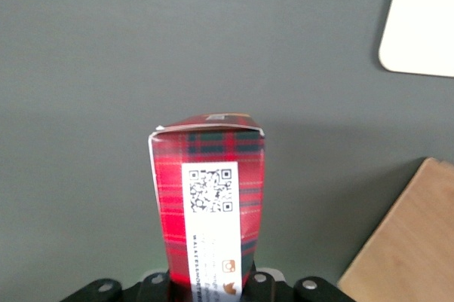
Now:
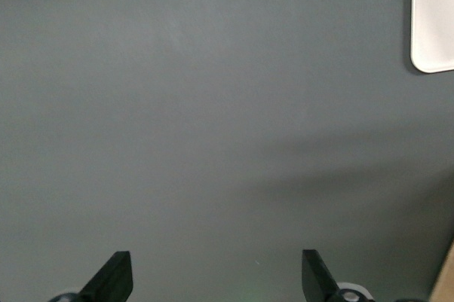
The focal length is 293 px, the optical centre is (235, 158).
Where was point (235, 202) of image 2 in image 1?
hidden
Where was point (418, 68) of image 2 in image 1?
[383, 65]
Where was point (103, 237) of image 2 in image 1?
[31, 170]
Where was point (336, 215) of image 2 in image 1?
[275, 191]
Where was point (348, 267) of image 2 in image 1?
[275, 241]
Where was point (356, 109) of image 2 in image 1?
[315, 91]
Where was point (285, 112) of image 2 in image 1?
[245, 78]
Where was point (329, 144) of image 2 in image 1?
[282, 121]
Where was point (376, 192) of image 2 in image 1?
[317, 176]
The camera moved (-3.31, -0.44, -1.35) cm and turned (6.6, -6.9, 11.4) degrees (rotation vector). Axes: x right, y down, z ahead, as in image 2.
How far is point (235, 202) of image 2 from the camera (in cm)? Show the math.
Match in image 1: hidden, so can't triangulate
Depth ≈ 59.6 cm
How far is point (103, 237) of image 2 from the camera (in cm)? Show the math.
Match in image 1: (31, 170)
Lens distortion: small
Without the rotation = (31, 170) rotated by (-6.6, 6.9, -11.4) degrees = (85, 237)
Shift in x = 85 − 103 = -18 px
Pixels from centre = 85 − 235 = -150 px
Depth = (focal length × move right − pixels from centre × move ahead) / shift = (293 × (-3.31) − (-150) × (-1.35)) / (-18) = (-969.83 − 202.5) / (-18) = -1172.33 / (-18) = 65.1 cm
